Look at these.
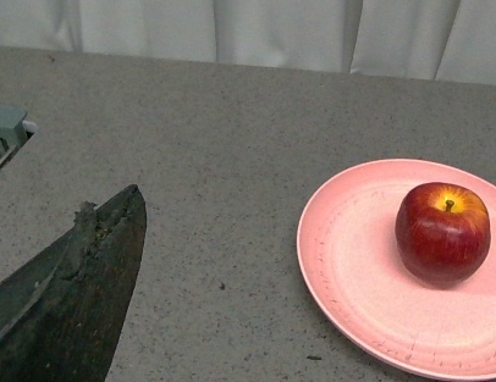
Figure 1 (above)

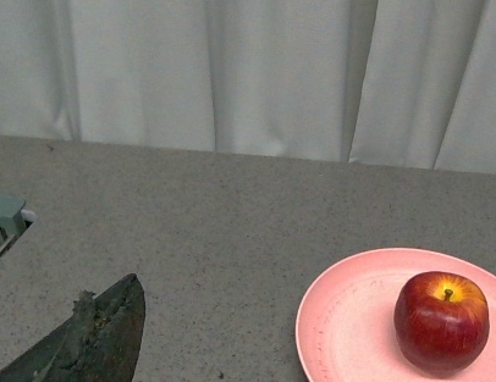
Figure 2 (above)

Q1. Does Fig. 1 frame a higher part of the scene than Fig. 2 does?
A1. No

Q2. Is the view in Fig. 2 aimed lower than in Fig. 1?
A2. No

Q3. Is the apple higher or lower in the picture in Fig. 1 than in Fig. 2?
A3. Higher

